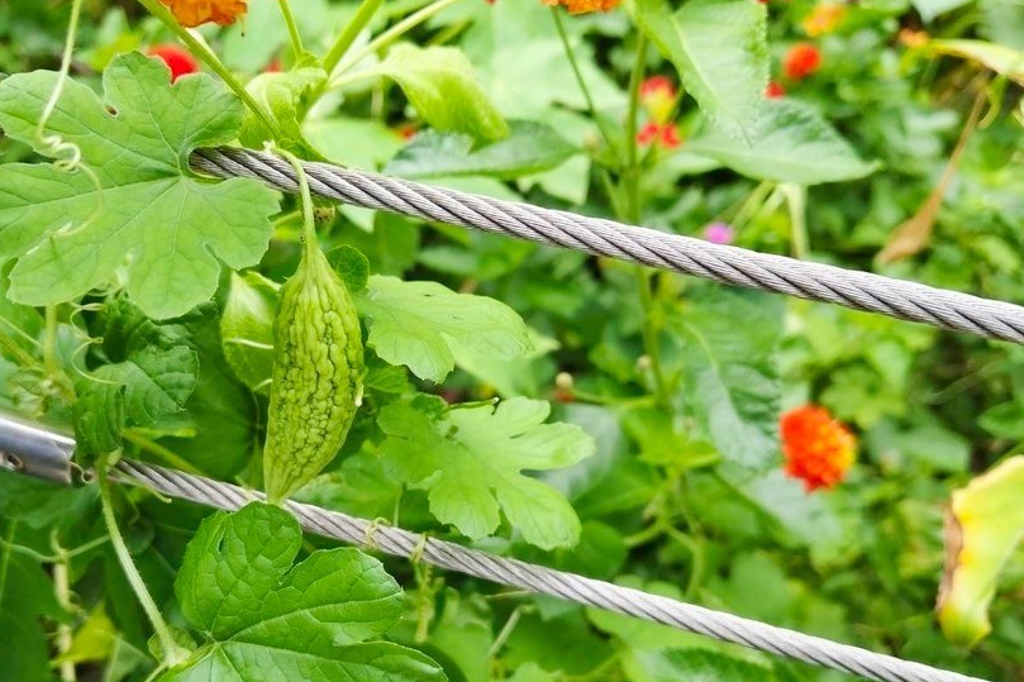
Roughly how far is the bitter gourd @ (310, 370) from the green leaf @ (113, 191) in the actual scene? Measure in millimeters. 80 millimeters.
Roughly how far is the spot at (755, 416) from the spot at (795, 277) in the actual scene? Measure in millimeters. 266 millimeters.
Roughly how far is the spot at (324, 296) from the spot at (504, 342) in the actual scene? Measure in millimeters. 67 millimeters.
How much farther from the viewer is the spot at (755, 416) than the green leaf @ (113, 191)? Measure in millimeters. 226 millimeters.
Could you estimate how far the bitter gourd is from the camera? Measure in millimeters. 376 millimeters.
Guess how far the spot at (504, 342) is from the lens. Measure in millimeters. 410 millimeters.
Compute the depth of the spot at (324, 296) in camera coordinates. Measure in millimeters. 371 millimeters.
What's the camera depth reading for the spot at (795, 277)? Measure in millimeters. 350 millimeters.
